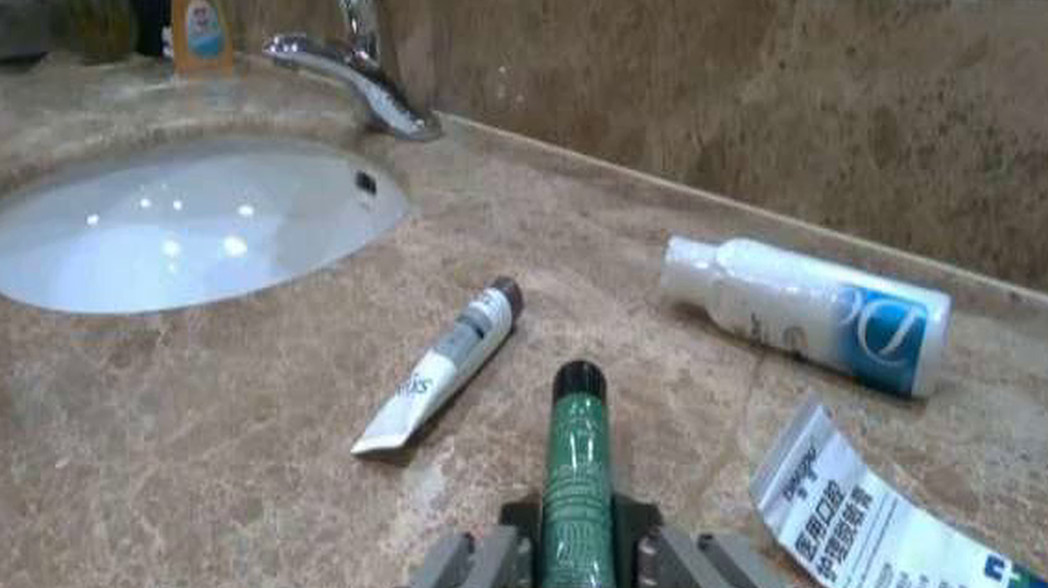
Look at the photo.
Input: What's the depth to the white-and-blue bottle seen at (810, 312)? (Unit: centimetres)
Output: 29.4
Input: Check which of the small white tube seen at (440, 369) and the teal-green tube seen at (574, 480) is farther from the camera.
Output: small white tube
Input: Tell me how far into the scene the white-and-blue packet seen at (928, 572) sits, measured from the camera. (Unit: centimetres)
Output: 20.5
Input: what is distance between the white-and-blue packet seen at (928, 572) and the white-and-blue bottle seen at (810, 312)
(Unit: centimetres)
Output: 11.2
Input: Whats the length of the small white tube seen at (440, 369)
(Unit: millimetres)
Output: 110
